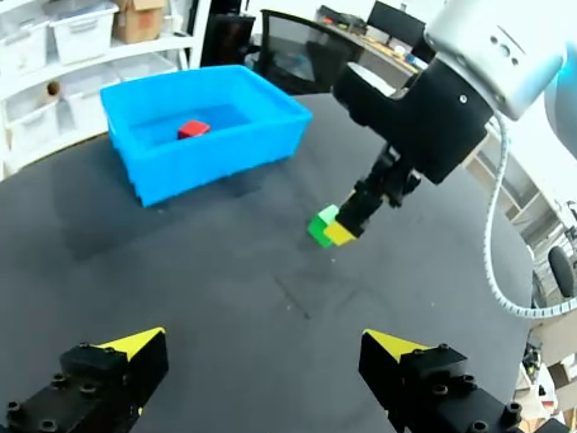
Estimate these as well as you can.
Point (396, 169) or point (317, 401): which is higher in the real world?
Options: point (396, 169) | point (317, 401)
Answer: point (396, 169)
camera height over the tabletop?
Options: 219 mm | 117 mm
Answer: 219 mm
